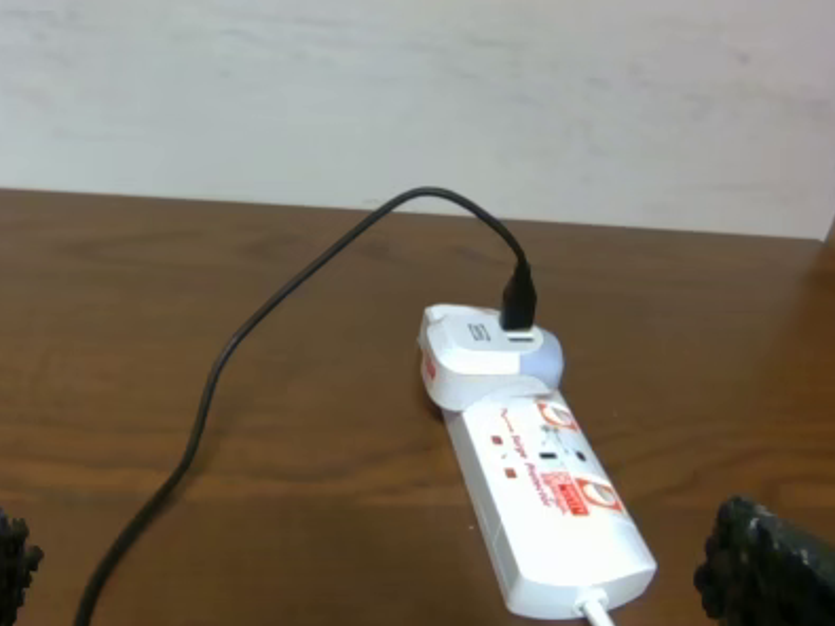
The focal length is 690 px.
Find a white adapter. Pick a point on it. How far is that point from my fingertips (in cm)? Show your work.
Where the fingertips would meet: at (347, 572), depth ≈ 9.5 cm
White adapter: at (569, 553), depth ≈ 27.7 cm
Forward = object depth − fingertip depth = 27.7 − 9.5 = 18.2 cm
Right of the fingertips ≈ 9.0 cm
Down from the fingertips ≈ 5.9 cm
Straight-line distance = √(forward² + right² + down²) = √(18.2² + 9.0² + 5.9²) = 21.1 cm
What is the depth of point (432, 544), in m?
0.30
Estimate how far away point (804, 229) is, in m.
0.68
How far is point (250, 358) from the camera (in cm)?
41.2
